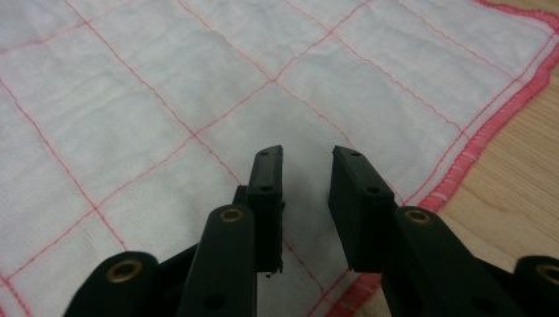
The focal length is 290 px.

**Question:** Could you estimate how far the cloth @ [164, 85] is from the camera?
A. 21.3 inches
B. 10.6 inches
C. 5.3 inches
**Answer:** C

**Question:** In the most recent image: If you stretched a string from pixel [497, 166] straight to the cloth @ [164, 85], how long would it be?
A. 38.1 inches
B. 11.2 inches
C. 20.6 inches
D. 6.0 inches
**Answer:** D

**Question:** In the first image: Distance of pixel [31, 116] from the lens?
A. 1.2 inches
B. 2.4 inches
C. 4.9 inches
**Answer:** C

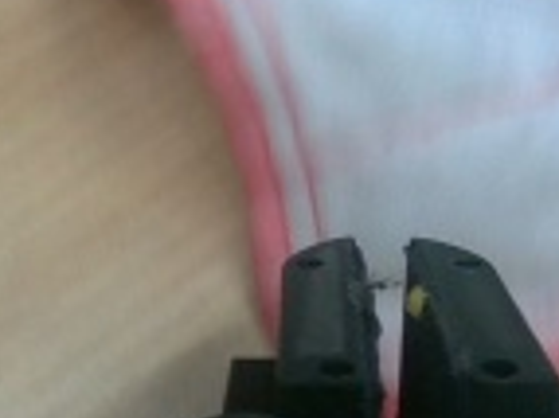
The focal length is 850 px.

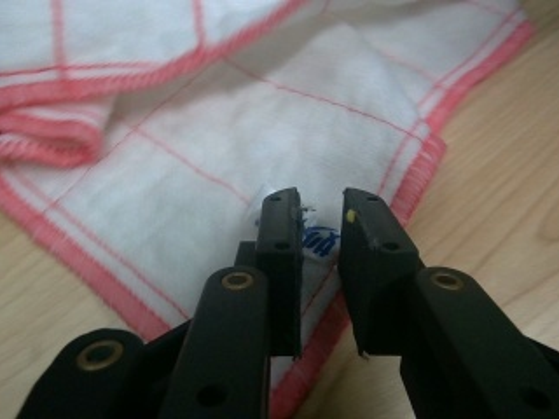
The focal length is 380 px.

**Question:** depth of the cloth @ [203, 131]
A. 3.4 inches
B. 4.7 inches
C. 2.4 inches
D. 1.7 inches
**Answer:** B

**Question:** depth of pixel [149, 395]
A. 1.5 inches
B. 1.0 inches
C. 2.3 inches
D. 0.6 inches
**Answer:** C

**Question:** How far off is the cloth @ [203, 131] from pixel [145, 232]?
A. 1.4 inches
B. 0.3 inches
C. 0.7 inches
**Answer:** A

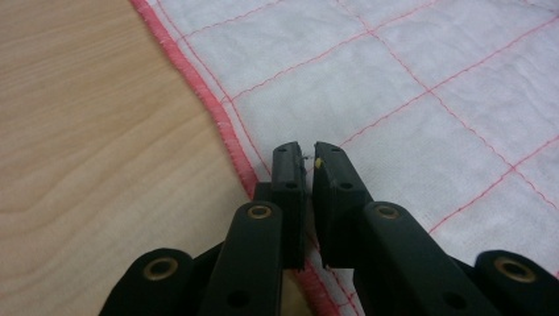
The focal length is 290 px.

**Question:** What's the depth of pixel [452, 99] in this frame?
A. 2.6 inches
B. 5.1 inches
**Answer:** B

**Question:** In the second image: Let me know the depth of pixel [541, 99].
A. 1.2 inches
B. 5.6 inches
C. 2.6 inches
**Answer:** B

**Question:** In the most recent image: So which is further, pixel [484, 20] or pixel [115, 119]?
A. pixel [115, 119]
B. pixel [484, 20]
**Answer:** B

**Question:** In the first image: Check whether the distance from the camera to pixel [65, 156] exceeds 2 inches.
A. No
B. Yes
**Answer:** B

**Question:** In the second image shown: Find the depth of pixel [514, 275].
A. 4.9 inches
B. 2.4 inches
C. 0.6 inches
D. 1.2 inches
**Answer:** A

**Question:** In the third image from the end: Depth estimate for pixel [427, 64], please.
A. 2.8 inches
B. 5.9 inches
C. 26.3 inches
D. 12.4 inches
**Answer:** B

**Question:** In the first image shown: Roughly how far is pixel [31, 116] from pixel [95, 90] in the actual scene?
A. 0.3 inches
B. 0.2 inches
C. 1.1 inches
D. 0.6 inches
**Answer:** C

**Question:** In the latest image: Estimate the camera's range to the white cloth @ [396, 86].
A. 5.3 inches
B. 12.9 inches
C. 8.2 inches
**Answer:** A

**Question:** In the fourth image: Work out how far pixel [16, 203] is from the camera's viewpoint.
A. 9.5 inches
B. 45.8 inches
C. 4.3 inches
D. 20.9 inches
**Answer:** C

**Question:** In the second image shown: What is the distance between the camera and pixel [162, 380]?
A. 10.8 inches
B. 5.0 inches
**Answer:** B

